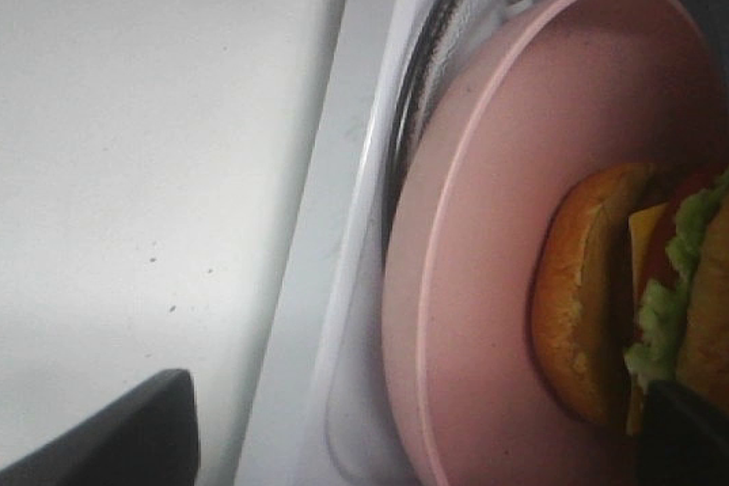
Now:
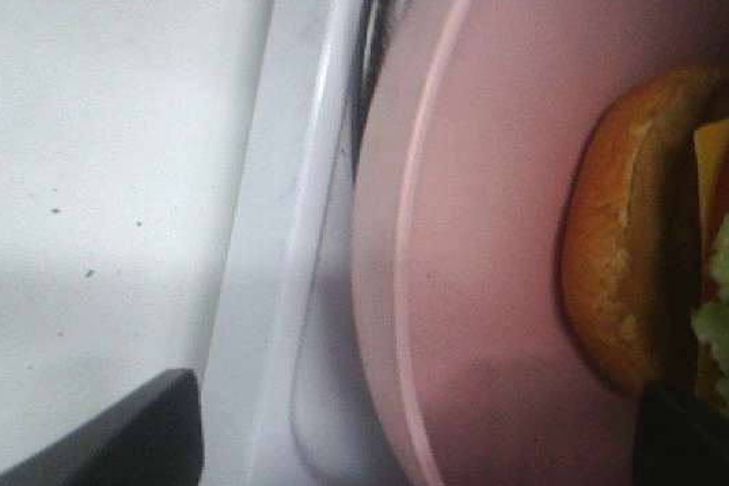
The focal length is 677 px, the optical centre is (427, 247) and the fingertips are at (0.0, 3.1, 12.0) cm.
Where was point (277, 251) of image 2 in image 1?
[321, 299]
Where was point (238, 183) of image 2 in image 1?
[288, 244]
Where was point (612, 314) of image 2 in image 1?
[569, 351]
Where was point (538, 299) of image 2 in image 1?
[514, 340]
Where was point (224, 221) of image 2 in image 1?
[275, 273]
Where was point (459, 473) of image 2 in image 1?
[453, 472]
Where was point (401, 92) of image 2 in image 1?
[422, 187]
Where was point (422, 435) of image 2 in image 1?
[432, 436]
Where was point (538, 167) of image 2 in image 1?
[518, 237]
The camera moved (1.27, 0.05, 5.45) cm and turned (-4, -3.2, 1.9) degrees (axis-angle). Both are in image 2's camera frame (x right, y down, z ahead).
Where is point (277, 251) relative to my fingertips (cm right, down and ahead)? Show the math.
In image 1: (321, 299)
Lens distortion: small
Corrected for the turn = (321, 299) rotated by (4, 3.2, -1.9) degrees = (361, 254)
Parallax in x = 361 - 277 = 84 px
Pixels from centre = 361 - 427 = -66 px
Depth = (focal length * move right - pixels from centre * move ahead) / parallax = (677 * 1.27 - (-66) * 5.45) / 84 = (859.79 - (-359.7)) / 84 = 1219.49 / 84 = 14.5 cm
Right of the camera = (x - centre x) * depth / focal length = (277 - 427) * 14.5 / 677 = -3.2 cm
Down from the camera = (y - centre y) * depth / focal length = (251 - 247) * 14.5 / 677 = 0.1 cm
Offset = (right, down, depth) - fingertips = (-3.2, 0.1, 14.5) - (0.0, 3.1, 12.0) = (-3.2, -3.0, 2.5) cm
Would the fingertips close on that exact spot? no
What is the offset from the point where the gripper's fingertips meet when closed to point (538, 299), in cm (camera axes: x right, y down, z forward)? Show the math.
In image 1: (514, 340)
Lens distortion: small, but the parallax is too slight for a reliable depth
Estimated depth ≈ 20.2 cm
Right of the camera = (x - centre x) * depth / focal length = (538 - 427) * 20.2 / 677 = 3.3 cm
Down from the camera = (y - centre y) * depth / focal length = (299 - 247) * 20.2 / 677 = 1.6 cm
Offset = (right, down, depth) - fingertips = (3.3, 1.6, 20.2) - (0.0, 3.1, 12.0) = (3.3, -1.5, 8.2) cm
Would the fingertips close on that exact spot? no
